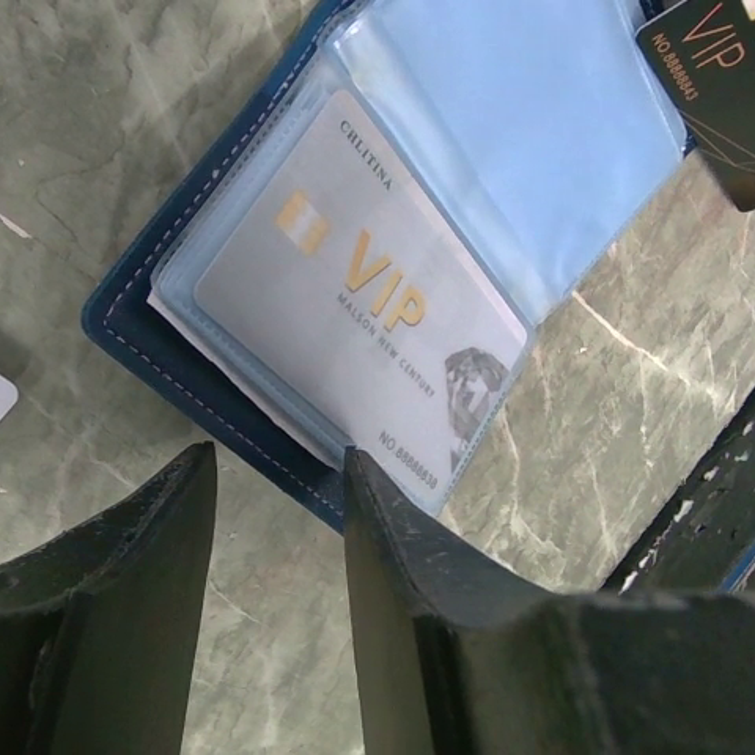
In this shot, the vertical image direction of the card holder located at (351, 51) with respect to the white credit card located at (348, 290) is up.
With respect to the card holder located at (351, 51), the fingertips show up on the left side of the frame.
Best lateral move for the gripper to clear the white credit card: left.
